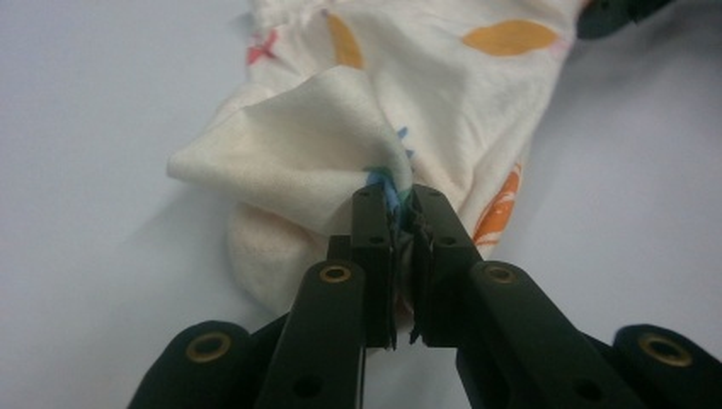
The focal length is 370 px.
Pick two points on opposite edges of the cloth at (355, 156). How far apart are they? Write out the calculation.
Actual size ≈ 11.2 cm
Endpoints: (172, 156), (525, 156)
Size in the image = 525 - 172 = 353 px
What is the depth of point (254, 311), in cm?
10.1
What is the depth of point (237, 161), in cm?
10.6
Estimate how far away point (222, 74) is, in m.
0.159
